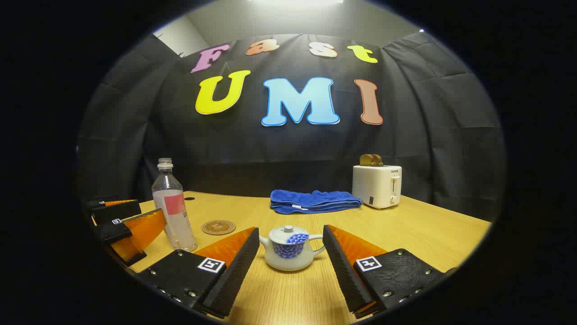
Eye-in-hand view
**So how far away from us is the spot at x=396, y=103 in this picture?
(A) 0.608 meters
(B) 1.275 meters**
A

**Check which of the spot at x=365, y=246 and the spot at x=257, y=117 is farther from the camera.
(A) the spot at x=257, y=117
(B) the spot at x=365, y=246**
A

**depth from camera for the spot at x=334, y=119
(A) 0.648 meters
(B) 6.657 meters
(C) 1.408 meters
(D) 3.062 meters**
A

**Find the depth of the spot at x=354, y=179.
(A) 0.607 meters
(B) 1.104 meters**
A

**The spot at x=201, y=172: less than 0.3 meters from camera?
(A) Yes
(B) No**
B

